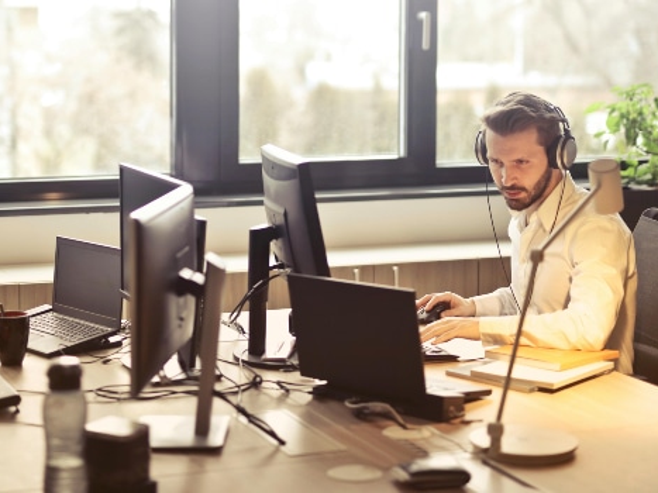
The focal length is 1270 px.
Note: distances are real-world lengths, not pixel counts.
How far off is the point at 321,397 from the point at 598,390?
1.78ft

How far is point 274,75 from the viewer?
14.0 feet

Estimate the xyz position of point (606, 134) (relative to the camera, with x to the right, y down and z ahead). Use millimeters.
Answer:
(989, -400, 4621)

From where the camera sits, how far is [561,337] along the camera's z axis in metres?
2.72

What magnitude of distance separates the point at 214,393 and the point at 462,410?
0.47 metres

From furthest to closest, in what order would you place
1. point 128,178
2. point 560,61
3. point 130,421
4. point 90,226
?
1. point 560,61
2. point 90,226
3. point 128,178
4. point 130,421

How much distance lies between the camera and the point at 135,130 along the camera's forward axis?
4.09 metres

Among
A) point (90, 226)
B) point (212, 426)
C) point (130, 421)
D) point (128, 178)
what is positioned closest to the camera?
point (130, 421)

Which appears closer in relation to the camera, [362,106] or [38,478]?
[38,478]

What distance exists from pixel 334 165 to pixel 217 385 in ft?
6.34

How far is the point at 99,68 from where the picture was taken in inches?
157

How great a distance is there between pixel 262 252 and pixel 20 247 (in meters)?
1.32

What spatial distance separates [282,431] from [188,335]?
0.24 metres

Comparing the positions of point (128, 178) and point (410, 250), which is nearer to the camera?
point (128, 178)

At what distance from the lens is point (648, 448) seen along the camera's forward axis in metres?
2.14

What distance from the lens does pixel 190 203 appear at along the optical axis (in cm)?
227

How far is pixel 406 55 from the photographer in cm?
444

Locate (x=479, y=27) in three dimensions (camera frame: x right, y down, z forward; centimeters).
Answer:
(53, -77, 454)

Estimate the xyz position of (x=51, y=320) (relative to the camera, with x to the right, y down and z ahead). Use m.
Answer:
(-0.66, 0.18, 3.01)

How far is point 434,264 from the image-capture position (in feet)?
13.0

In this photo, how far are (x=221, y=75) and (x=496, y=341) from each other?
1.71 m

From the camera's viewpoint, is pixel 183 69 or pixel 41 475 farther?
pixel 183 69

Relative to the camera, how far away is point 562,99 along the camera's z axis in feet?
15.4
